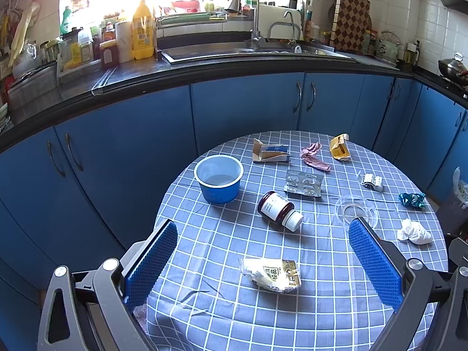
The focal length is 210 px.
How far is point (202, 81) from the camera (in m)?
0.481
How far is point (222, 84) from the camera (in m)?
0.512
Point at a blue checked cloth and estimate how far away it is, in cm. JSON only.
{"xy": [219, 329], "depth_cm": 19.8}
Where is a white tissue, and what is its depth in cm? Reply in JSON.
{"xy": [412, 231], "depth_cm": 29.8}
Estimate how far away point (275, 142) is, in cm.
53.3
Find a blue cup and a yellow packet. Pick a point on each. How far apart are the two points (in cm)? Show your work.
Blue cup: pixel (219, 173), depth ≈ 39.9 cm
Yellow packet: pixel (339, 149), depth ≈ 49.2 cm
Gap across the image ≈ 28.0 cm
Depth gap = 49.2 - 39.9 = 9.3 cm
Distance = √(gap across the image² + depth gap²) = √(28.0² + 9.3²) = 29.5 cm
